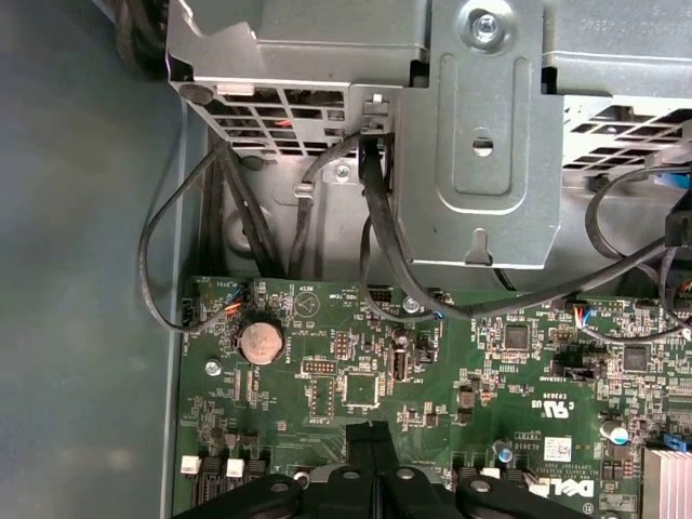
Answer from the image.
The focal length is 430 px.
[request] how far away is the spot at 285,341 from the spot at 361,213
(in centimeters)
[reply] Approximately 7.5 centimeters
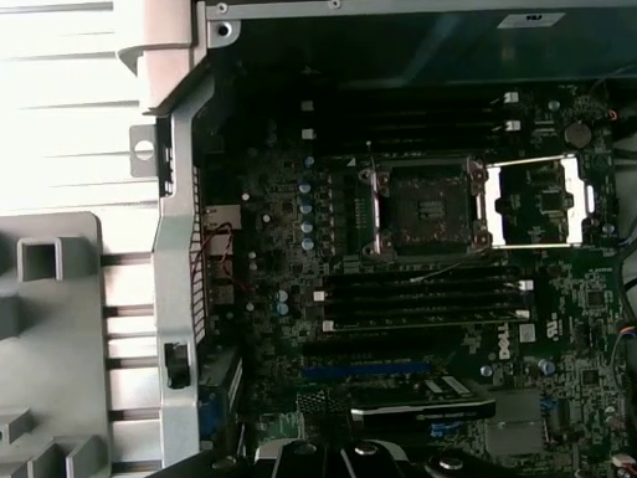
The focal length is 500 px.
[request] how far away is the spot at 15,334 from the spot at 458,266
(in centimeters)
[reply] Approximately 33.4 centimeters
